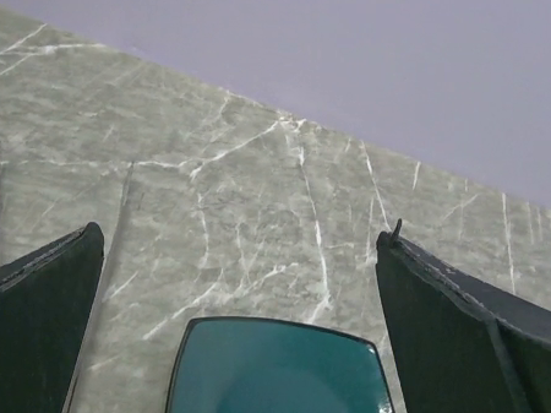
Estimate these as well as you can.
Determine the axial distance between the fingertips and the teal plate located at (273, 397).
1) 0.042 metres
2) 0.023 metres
2
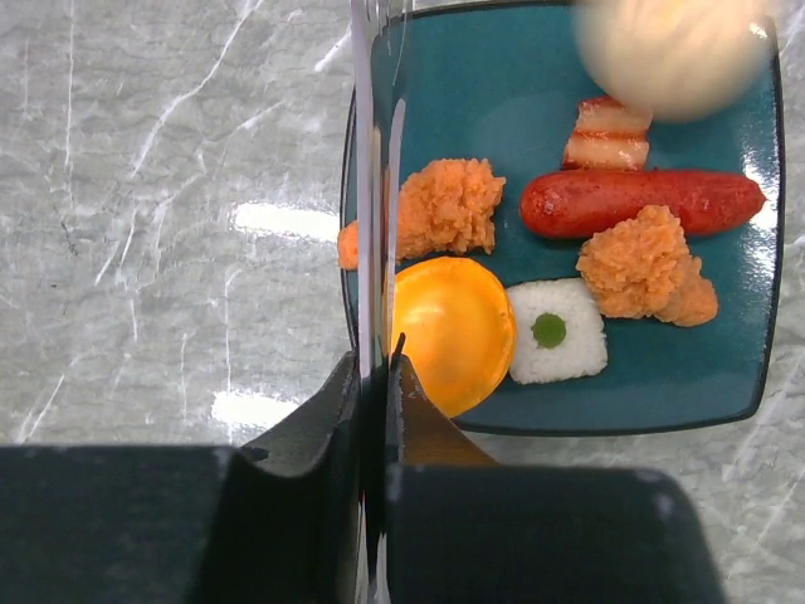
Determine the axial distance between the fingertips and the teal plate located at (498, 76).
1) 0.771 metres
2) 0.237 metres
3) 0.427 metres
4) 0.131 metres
4
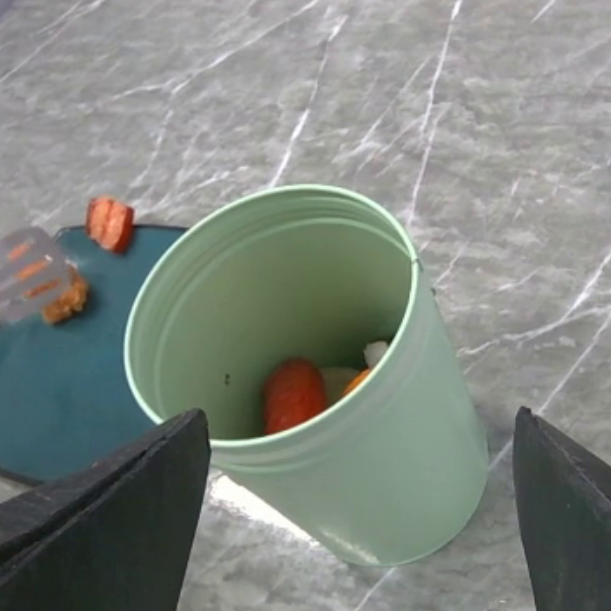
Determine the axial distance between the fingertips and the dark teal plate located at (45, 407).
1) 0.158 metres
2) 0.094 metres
1
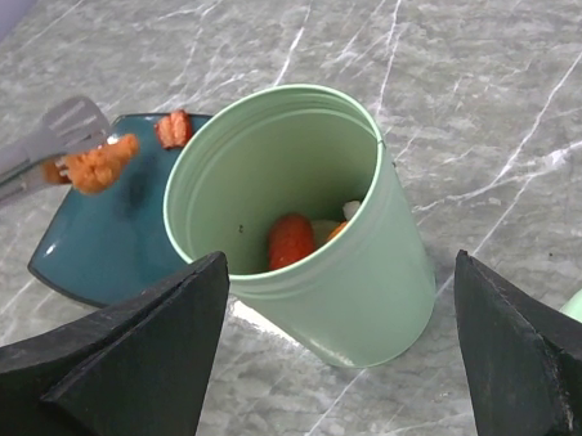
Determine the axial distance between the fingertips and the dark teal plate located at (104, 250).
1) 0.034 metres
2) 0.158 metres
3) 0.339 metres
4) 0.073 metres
2
